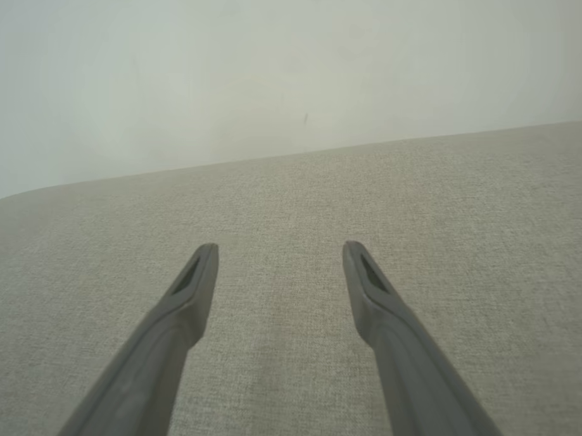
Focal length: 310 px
closer to camera: pixel 280,284 or pixel 9,163? -> Pixel 280,284.
Please determine how far apart pixel 280,284 and pixel 277,410 are. -> 7.7cm.
Please compare pixel 93,46 and pixel 277,410 and say which is nearer to the camera. -> Pixel 277,410.
How far away does pixel 228,207 sit from the point where this was shot? -> 29.6cm.
